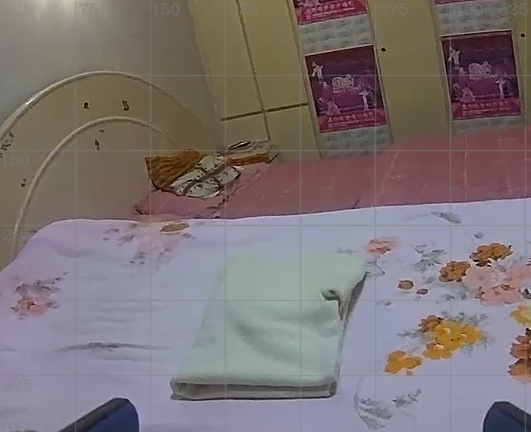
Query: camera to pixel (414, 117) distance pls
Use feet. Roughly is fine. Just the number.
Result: 9
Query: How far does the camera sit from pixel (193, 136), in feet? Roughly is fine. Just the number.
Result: 9
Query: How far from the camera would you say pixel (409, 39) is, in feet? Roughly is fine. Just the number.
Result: 9
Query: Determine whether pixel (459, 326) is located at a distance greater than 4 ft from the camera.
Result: No.
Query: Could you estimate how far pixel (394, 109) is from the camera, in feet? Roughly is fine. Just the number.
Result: 9
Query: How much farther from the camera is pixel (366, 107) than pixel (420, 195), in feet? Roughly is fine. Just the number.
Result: 4
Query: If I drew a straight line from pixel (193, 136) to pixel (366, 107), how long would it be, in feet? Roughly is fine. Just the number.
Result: 3
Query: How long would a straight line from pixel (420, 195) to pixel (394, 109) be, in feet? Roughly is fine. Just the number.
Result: 4
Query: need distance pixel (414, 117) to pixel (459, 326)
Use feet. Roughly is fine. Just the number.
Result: 8
